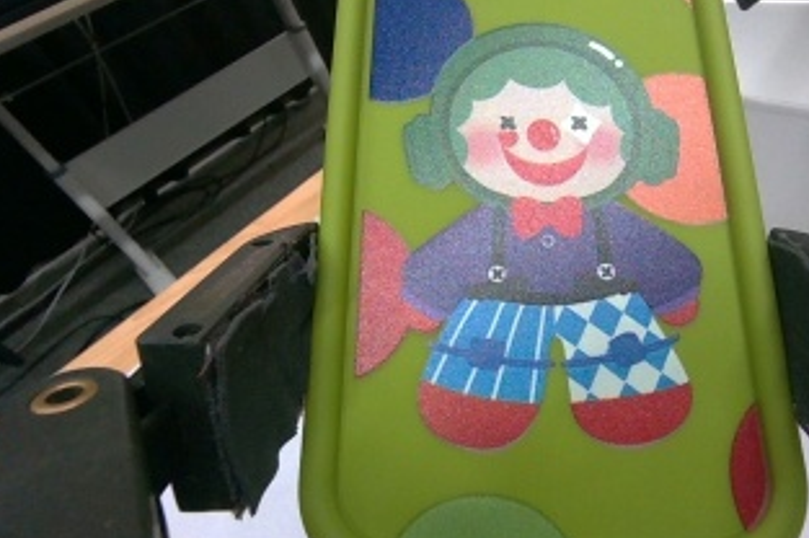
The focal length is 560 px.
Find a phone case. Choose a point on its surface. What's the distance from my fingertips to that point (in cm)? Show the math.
Where the fingertips would meet: at (536, 278), depth ≈ 11.4 cm
Phone case: at (551, 409), depth ≈ 8.1 cm
Ahead = object depth - fingertip depth = 8.1 - 11.4 = -3.3 cm
Right of the fingertips ≈ -0.1 cm
Down from the fingertips ≈ 1.7 cm
Straight-line distance = √(ahead² + right² + down²) = √((-3.3)² + (-0.1)² + 1.7²) = 3.7 cm
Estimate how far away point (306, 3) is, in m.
2.19
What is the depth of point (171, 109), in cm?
152.9
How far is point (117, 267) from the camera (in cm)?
173.6
